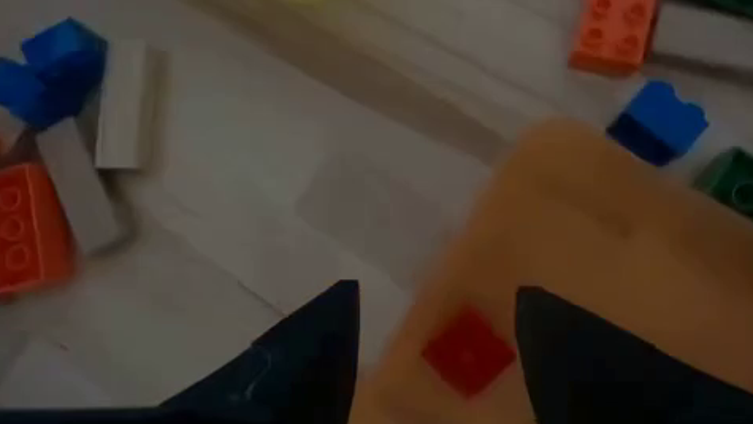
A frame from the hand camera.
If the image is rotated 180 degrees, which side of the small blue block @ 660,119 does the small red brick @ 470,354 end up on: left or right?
right

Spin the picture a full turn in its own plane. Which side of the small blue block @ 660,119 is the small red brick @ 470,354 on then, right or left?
left

